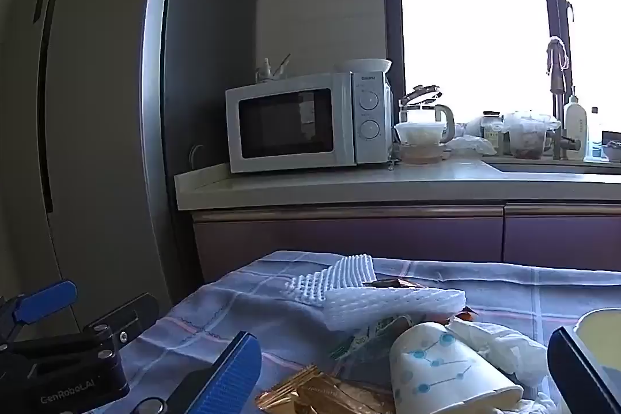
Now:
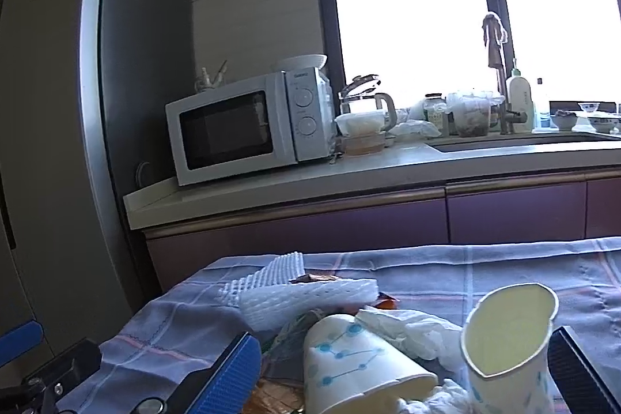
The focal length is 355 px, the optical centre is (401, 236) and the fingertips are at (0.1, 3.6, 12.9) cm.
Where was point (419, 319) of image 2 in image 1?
[505, 333]
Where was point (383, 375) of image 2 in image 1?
[478, 385]
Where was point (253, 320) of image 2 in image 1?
[334, 320]
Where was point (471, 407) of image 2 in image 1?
out of view
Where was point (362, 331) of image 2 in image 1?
[455, 341]
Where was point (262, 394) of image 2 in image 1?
[344, 396]
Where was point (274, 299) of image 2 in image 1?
[363, 301]
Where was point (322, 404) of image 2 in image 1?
[420, 411]
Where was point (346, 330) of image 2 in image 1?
[439, 339]
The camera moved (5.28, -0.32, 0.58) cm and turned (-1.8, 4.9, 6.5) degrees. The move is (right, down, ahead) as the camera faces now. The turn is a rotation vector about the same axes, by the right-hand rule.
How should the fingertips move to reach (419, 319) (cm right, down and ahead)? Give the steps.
Match in image 1: (505, 333)
Lens distortion: too large to triangulate
Estimated depth ≈ 26.4 cm
Right of the camera = (x - centre x) * depth / focal length = (419 - 401) * 26.4 / 355 = 1.3 cm
Down from the camera = (y - centre y) * depth / focal length = (319 - 236) * 26.4 / 355 = 6.2 cm
From the fingertips = (right, down, depth) - fingertips = (1.3, 6.2, 26.4) - (0.1, 3.6, 12.9) = (1.2, 2.6, 13.5) cm
Between the fingers? no
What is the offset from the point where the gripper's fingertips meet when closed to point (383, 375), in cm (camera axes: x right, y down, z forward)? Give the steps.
Match in image 1: (478, 385)
Lens distortion: too large to triangulate
Estimated depth ≈ 20.4 cm
Right of the camera ≈ -1.1 cm
Down from the camera ≈ 8.4 cm
From the fingertips = (right, down, depth) - fingertips = (-1.1, 8.4, 20.4) - (0.1, 3.6, 12.9) = (-1.2, 4.8, 7.5) cm
Between the fingers? no
